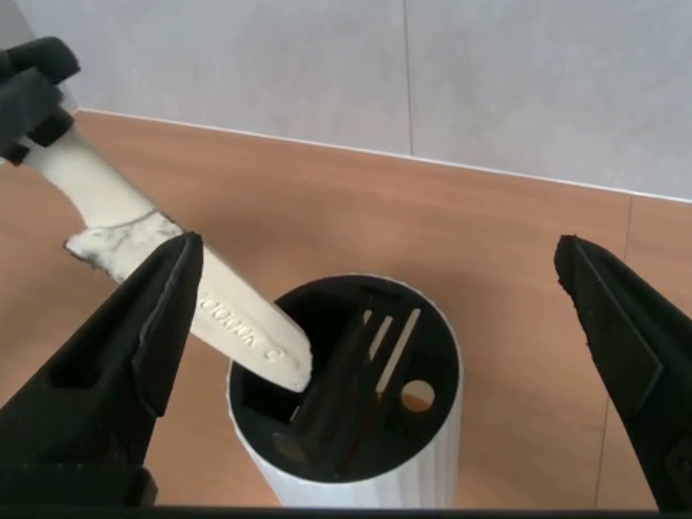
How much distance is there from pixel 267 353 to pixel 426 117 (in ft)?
1.55

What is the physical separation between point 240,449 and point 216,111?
0.58 meters

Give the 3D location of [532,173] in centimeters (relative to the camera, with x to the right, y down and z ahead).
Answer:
(25.5, -11.8, 64.1)

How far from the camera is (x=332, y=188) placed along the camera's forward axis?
72.3 cm

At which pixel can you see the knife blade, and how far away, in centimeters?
[234,329], 27.4 centimeters

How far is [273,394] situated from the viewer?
0.30 m

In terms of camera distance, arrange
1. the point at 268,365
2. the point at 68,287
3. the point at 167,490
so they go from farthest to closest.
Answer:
1. the point at 68,287
2. the point at 167,490
3. the point at 268,365

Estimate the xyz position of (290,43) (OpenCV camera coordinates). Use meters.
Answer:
(-0.077, -0.301, 0.655)

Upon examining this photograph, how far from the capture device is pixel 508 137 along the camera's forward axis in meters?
0.62

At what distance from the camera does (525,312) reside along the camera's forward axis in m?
0.50

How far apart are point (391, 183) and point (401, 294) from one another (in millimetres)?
410

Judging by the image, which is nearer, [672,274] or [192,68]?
[672,274]

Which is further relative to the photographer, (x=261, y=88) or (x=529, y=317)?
(x=261, y=88)

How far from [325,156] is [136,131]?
0.43 metres

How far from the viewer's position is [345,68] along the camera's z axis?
2.115 ft

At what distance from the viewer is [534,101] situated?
0.57 m

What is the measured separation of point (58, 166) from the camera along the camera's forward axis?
21.4cm

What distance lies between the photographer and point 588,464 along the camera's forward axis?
15.13 inches
